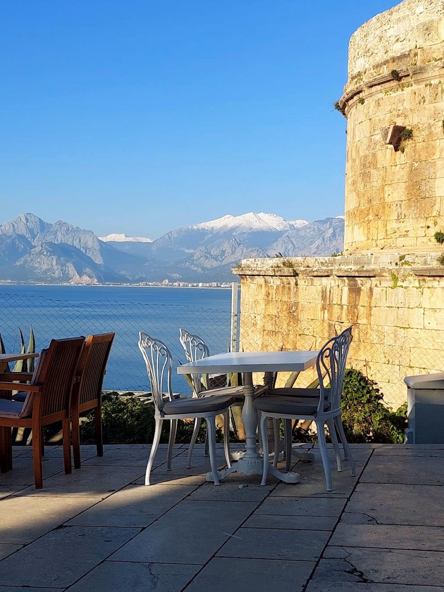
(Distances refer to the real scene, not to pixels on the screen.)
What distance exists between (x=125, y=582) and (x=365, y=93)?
35.4 ft

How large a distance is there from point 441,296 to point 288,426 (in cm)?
564

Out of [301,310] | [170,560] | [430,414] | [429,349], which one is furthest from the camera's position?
[301,310]

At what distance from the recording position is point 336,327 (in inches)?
462

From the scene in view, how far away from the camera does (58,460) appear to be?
5.80 meters

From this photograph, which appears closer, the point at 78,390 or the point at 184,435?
the point at 78,390

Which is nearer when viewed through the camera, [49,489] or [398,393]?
[49,489]

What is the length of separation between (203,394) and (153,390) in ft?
2.75

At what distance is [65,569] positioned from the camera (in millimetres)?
3274

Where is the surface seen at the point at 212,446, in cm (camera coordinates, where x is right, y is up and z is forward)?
(-7, -103, 482)

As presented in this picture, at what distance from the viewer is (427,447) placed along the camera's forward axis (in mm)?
5783

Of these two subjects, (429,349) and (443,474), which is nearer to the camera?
(443,474)

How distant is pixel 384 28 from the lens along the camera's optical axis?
11.7 m

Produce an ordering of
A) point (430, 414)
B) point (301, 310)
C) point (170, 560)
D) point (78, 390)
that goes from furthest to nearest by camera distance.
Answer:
point (301, 310)
point (430, 414)
point (78, 390)
point (170, 560)

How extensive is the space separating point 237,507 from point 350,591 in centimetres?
140

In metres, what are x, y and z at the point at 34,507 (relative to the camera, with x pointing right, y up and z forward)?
(-1.17, -1.32, 4.38)

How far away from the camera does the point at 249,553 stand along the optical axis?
3.41 metres

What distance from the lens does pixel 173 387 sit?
29866 mm

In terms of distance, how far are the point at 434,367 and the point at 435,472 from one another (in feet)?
17.8

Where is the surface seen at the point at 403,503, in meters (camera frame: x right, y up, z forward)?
(1.09, -1.25, 4.22)

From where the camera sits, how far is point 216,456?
568 cm

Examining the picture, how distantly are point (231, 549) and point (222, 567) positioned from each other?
0.84 ft

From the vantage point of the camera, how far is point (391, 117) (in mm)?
11791
